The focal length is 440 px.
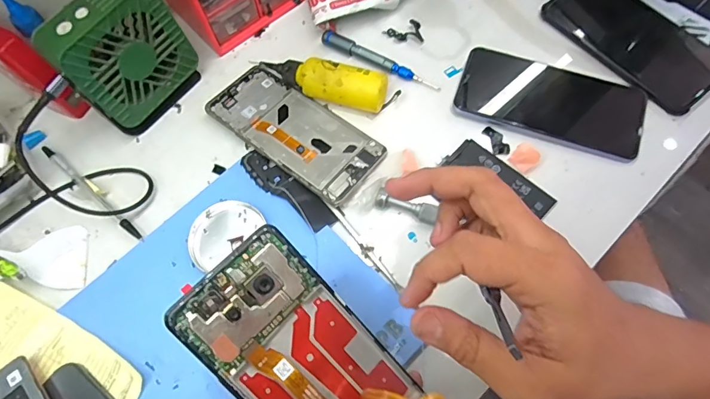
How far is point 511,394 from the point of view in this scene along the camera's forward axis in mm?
211

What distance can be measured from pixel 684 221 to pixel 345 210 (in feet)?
3.832

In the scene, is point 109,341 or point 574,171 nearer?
point 109,341

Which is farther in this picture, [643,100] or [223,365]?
[643,100]

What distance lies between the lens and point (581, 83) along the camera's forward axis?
1.325ft

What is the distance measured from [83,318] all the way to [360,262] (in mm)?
224

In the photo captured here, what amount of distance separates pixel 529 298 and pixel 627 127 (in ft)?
0.861

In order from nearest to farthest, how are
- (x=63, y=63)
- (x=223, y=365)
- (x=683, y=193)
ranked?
(x=223, y=365)
(x=63, y=63)
(x=683, y=193)

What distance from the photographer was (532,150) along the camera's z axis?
378 mm

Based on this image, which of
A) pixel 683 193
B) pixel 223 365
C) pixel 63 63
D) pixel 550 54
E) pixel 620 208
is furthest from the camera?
pixel 683 193

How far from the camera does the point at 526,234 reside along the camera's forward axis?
226 millimetres

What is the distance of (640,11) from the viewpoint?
443 mm

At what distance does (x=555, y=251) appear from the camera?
0.706ft

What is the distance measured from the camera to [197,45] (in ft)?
1.509

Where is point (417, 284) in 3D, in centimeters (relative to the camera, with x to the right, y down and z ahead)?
(3.3, 4.5, 23.0)

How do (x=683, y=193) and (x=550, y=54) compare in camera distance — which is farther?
(x=683, y=193)

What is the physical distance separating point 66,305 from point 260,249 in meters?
0.219

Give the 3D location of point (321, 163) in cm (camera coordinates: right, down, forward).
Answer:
(-3.0, -3.2, 38.9)

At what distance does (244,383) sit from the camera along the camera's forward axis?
0.769ft

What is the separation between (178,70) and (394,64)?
0.203 meters

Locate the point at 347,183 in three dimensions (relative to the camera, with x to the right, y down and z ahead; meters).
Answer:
(-0.006, -0.014, 0.379)

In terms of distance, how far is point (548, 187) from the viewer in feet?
1.243

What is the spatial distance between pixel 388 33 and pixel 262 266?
0.305 meters
